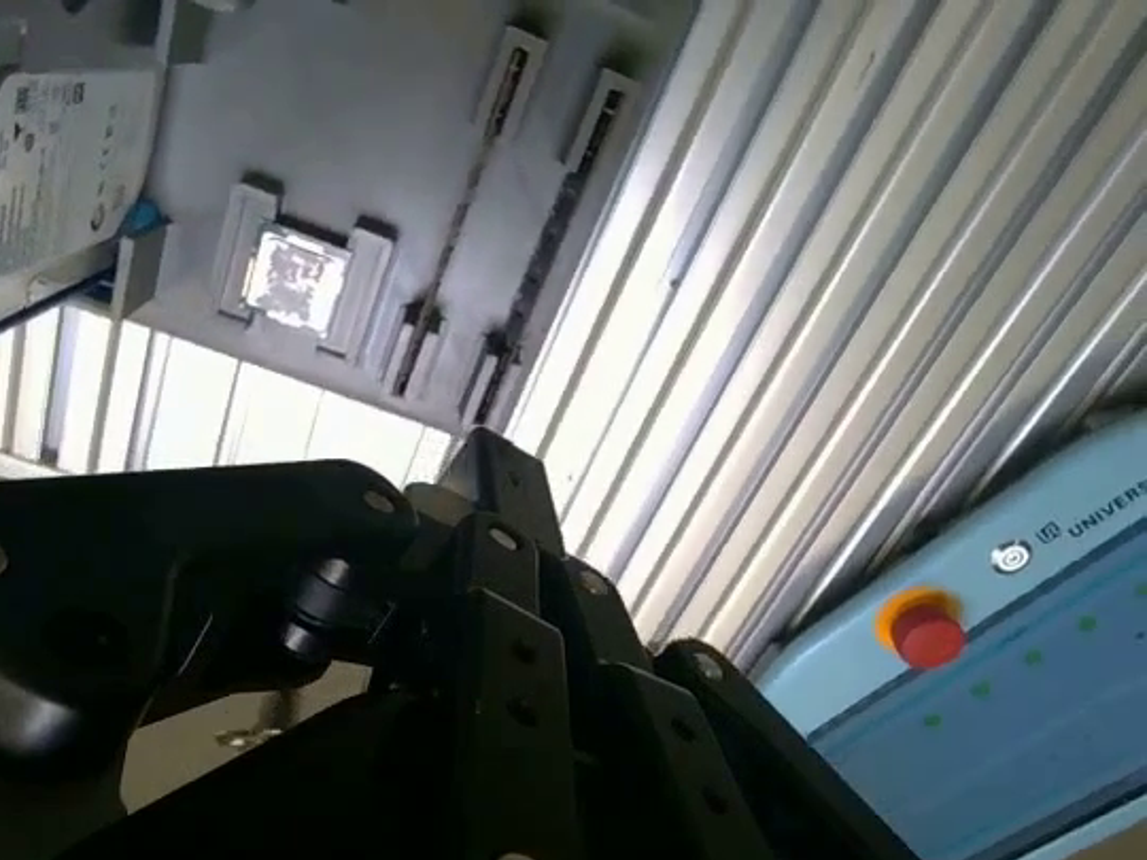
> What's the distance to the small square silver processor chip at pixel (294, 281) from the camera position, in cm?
33.4cm
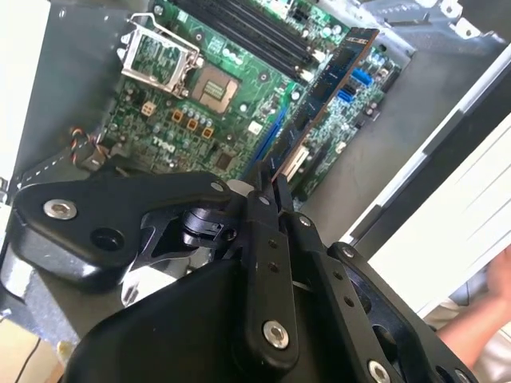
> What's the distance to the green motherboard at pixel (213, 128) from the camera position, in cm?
35.4cm
